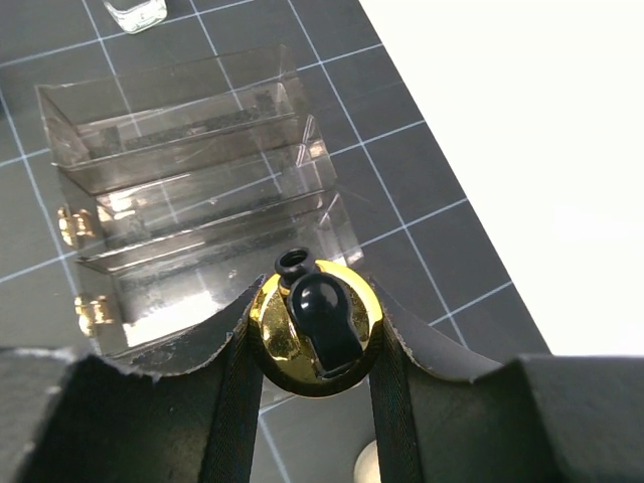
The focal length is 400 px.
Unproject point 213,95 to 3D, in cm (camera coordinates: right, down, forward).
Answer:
(-11.9, -15.8, 42.6)

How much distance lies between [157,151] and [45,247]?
14.5 cm

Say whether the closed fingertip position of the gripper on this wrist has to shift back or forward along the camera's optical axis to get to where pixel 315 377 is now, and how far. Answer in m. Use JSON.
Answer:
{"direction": "back", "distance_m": 0.048}

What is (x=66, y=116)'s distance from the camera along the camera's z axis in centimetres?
37.2

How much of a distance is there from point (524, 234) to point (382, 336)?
1.239 feet

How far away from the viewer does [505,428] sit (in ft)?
0.10

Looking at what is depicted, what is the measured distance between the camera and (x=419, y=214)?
432mm

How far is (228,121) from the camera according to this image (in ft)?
1.38

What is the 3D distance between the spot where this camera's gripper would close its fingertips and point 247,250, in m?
0.26

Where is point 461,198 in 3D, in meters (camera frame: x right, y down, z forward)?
(0.156, -0.048, 0.445)

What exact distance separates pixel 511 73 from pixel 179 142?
0.989 feet

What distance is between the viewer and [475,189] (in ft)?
1.48

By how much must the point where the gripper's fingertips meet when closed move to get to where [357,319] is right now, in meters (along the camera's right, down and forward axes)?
(0.012, 0.002, -0.047)

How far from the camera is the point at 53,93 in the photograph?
0.34 meters

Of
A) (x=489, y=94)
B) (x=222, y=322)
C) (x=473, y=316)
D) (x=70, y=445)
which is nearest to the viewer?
(x=70, y=445)

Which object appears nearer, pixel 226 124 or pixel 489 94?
pixel 489 94

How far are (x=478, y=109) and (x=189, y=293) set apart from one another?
0.34 m

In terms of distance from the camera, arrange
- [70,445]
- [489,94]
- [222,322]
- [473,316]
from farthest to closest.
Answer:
1. [473,316]
2. [489,94]
3. [222,322]
4. [70,445]

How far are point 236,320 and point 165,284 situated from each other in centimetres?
30.3

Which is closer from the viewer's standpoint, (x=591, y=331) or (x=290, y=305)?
(x=290, y=305)

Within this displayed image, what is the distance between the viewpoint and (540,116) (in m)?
0.34

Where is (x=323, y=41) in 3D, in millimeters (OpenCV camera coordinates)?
(0, -235, 462)

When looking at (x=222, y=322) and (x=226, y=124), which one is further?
(x=226, y=124)

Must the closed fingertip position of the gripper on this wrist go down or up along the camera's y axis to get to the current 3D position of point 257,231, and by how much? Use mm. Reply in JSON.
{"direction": "up", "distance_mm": 27}

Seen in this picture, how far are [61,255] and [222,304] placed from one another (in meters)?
0.16

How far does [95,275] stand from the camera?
339mm

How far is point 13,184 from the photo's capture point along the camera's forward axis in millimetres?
374
